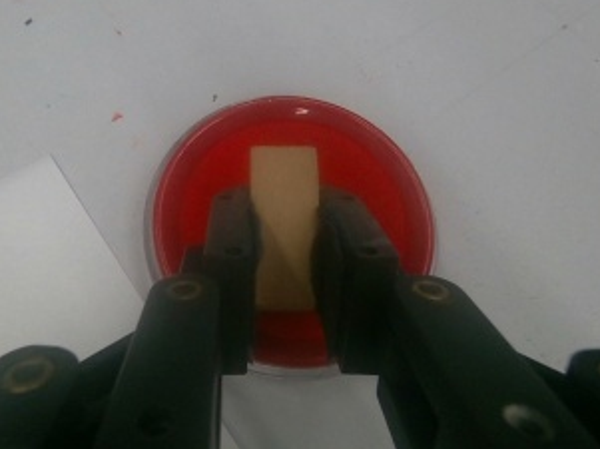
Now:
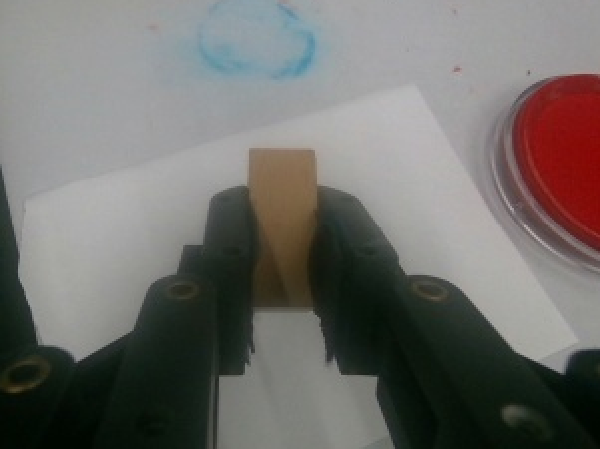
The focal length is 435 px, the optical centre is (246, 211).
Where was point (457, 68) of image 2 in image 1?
[117, 116]
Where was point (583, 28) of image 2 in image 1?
[289, 17]
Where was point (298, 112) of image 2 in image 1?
out of view
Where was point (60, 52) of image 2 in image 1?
out of view
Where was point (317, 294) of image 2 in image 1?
on the gripper
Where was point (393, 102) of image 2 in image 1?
[23, 190]
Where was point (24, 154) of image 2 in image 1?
out of view
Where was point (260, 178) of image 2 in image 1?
moved
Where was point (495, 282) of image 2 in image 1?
hidden
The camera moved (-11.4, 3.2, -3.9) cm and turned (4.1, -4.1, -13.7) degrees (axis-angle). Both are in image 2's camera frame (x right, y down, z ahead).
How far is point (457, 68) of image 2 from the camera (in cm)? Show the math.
Same point in image 1: (117, 116)
Lens distortion: small
Without the rotation = (117, 116) rotated by (-4.1, 4.1, 13.7) degrees = (173, 126)
Parallax in x = 173 - 457 = -284 px
Pixels from centre = 173 - 246 = -73 px
Depth = (focal length * move right - pixels from centre * move ahead) / parallax = (435 * (-11.4) - (-73) * (-3.9)) / (-284) = (-4959 - 284.7) / (-284) = -5243.7 / (-284) = 18.5 cm
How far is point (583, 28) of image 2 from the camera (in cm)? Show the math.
Same point in image 1: (289, 17)
Lens distortion: small
Without the rotation = (289, 17) rotated by (-4.1, 4.1, 13.7) degrees = (359, 70)
Parallax in x = 359 - 583 = -224 px
Pixels from centre = 359 - 246 = 113 px
Depth = (focal length * move right - pixels from centre * move ahead) / parallax = (435 * (-11.4) - 113 * (-3.9)) / (-224) = (-4959 - (-440.7)) / (-224) = -4518.3 / (-224) = 20.2 cm
